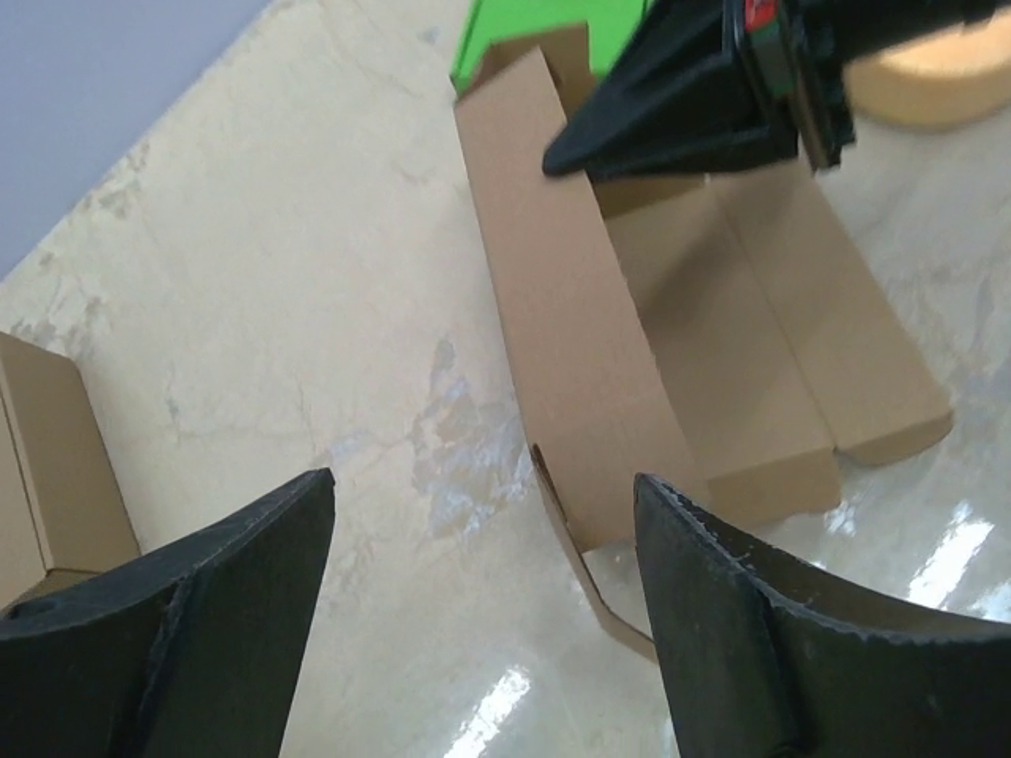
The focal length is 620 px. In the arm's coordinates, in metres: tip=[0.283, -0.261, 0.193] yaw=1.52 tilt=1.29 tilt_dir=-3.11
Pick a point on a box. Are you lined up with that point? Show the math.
Box: pixel (703, 335)
Where the gripper would land, going straight down: (591, 578)
Gap right in the image ≈ 0.068 m
Gap up in the image ≈ 0.122 m
Image right, in the arm's axes = (cos(yaw), sin(yaw)) = (cos(1.52), sin(1.52)) = (0.051, 0.999)
Image up, in the arm's axes = (-sin(yaw), cos(yaw)) = (-0.999, 0.051)
Move = gap right × image right + gap up × image up = 0.068 × (0.051, 0.999) + 0.122 × (-0.999, 0.051) = (-0.118, 0.074) m
Goal = tip + move = (0.283, -0.261) + (-0.118, 0.074) = (0.165, -0.187) m
Distance to move = √((-0.118)² + 0.074²) = 0.139 m
Lined up (within 0.02 m)? 0.139 ≥ 0.02, so no
